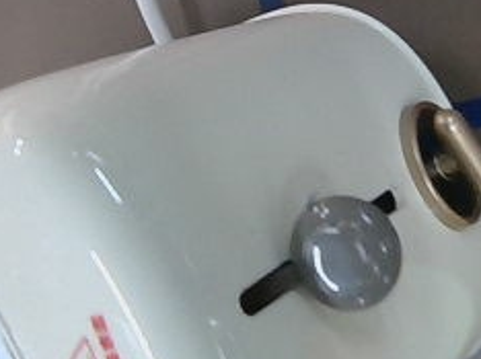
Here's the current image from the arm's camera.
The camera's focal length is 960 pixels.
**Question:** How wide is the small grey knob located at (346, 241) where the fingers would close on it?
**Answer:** Approximately 2.2 centimetres.

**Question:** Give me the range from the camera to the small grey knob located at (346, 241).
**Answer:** 19.2 centimetres.

